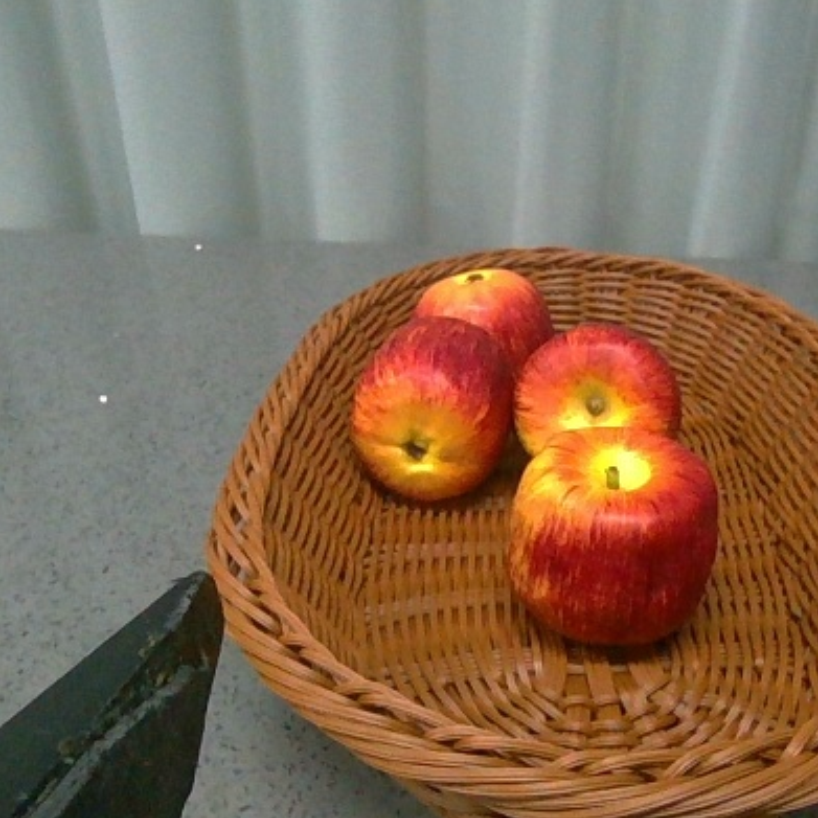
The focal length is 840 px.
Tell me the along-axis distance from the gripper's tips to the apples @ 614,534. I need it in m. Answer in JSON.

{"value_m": 0.116}

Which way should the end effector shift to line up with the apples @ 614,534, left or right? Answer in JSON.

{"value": "right"}

